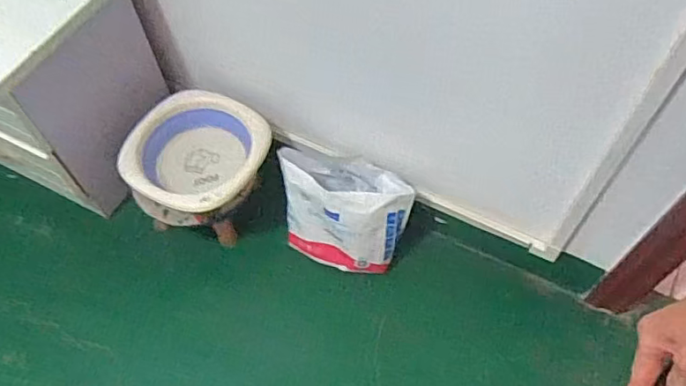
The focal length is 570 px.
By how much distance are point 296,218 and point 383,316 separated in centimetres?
27.2

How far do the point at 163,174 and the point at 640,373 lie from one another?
961mm

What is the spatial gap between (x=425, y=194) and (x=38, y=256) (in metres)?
0.861

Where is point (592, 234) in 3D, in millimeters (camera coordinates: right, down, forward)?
(441, 74, 1010)

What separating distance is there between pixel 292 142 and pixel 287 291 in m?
0.322

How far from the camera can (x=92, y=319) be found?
1188mm

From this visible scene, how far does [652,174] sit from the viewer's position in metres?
0.844

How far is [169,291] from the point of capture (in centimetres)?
121.0

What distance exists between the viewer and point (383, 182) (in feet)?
3.822

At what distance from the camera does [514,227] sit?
3.642ft

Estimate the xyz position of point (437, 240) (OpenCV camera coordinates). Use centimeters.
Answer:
(20.9, 10.4, 126.2)

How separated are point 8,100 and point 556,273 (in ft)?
3.589

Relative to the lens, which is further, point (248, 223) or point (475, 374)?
point (248, 223)

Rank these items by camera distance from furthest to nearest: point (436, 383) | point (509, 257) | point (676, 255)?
point (509, 257)
point (436, 383)
point (676, 255)

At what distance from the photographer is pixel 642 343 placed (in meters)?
0.458

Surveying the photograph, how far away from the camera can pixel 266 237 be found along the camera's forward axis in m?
1.272

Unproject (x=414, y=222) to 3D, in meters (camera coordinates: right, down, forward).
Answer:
(0.160, 0.066, 1.274)

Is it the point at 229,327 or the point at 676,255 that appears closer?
the point at 676,255

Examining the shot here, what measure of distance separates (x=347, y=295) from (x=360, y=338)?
0.095m

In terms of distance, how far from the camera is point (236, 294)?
3.970ft

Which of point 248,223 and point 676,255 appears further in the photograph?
point 248,223

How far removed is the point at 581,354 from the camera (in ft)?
3.739

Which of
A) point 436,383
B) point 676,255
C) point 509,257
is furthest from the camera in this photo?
point 509,257
